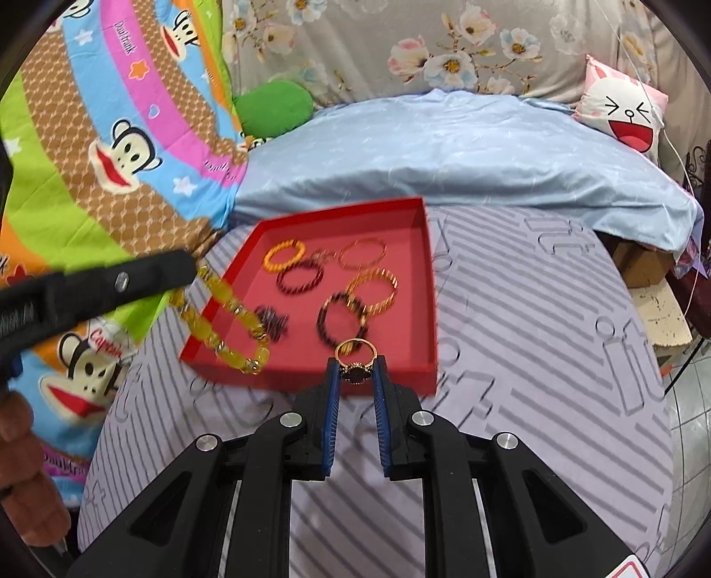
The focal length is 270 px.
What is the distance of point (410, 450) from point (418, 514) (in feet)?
0.445

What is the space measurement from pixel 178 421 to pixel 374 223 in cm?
34.6

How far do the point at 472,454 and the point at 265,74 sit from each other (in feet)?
4.571

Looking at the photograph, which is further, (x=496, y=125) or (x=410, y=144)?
(x=496, y=125)

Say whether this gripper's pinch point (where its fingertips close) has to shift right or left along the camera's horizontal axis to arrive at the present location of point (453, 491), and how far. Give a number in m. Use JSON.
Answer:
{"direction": "right", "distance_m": 0.020}

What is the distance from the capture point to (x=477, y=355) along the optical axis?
0.218m

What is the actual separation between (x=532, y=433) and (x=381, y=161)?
487 mm

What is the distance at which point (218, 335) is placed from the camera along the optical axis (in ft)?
0.950

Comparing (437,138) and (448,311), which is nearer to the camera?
(448,311)

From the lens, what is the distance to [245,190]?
543 millimetres

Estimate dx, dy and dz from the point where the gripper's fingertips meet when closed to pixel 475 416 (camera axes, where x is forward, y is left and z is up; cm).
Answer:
(5.5, -8.9, -5.3)

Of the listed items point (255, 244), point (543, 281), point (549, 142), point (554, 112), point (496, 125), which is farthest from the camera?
point (554, 112)

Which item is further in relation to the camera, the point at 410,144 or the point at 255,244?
the point at 410,144

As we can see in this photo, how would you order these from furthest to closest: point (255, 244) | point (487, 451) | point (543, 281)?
point (255, 244)
point (543, 281)
point (487, 451)

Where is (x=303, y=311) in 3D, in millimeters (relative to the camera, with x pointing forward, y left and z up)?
(302, 59, -14)

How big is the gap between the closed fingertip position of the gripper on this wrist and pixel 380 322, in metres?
0.140

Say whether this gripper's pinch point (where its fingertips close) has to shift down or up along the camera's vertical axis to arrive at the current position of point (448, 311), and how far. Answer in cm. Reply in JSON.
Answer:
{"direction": "up", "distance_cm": 2.5}

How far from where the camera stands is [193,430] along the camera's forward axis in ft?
0.740

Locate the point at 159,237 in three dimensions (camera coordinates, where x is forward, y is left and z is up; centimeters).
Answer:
(44.8, 40.4, 12.7)

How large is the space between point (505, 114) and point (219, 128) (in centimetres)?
90.5

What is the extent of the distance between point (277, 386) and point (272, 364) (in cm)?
4.3

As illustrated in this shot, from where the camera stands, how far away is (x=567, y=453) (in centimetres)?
13.7

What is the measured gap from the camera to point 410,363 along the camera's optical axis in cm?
22.8

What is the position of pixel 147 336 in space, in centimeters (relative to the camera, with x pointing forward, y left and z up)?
(34.5, 33.5, -6.0)

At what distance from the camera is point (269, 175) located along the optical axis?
0.558m

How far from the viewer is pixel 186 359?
0.225 m

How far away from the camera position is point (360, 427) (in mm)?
202
